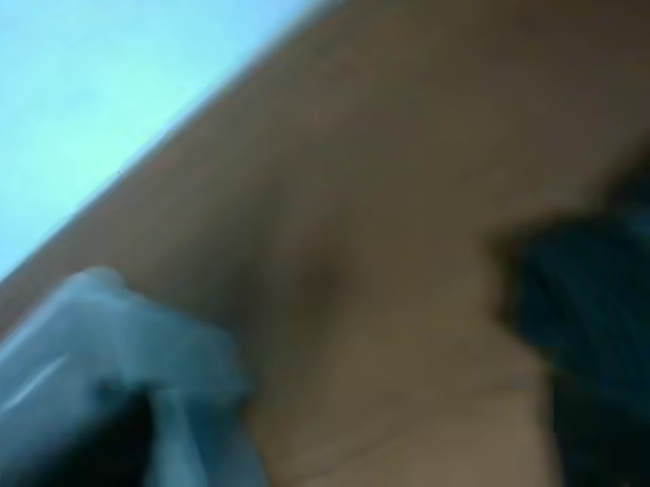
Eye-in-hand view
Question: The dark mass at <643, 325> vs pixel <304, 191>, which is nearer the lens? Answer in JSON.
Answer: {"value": "dark mass at <643, 325>"}

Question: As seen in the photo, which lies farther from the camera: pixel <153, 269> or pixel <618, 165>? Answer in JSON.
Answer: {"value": "pixel <153, 269>"}

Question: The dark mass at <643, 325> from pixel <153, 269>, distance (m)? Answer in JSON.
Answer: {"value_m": 0.421}

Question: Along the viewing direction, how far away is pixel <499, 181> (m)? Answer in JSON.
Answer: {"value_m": 0.315}

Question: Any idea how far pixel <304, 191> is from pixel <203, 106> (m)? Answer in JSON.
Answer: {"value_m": 0.188}

